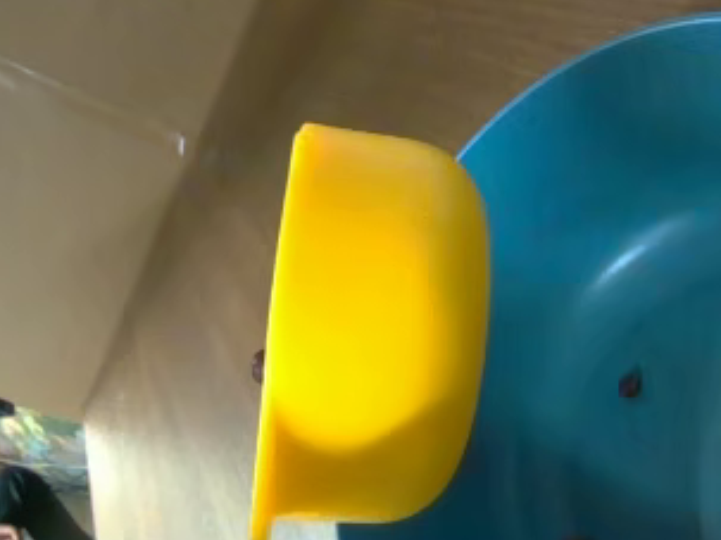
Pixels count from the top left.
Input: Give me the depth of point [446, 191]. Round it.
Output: 11 cm
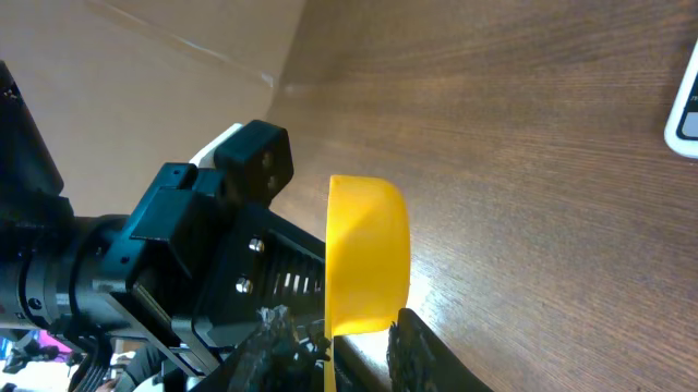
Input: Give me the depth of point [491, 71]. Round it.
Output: 31 cm
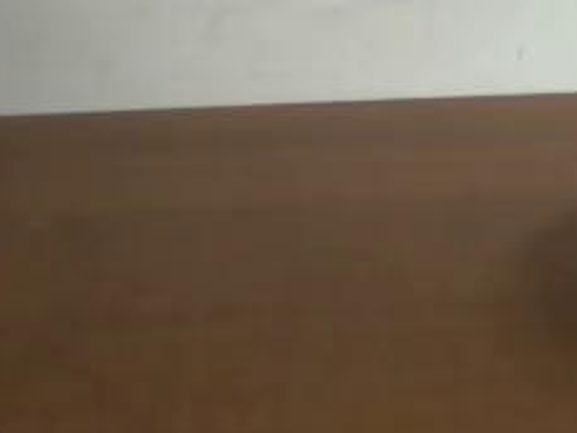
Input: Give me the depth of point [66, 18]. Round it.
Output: 61 cm
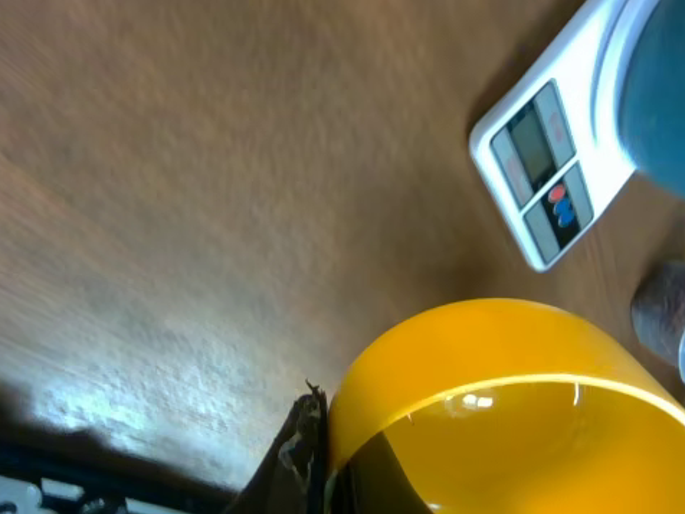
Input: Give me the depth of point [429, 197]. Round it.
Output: 29 cm
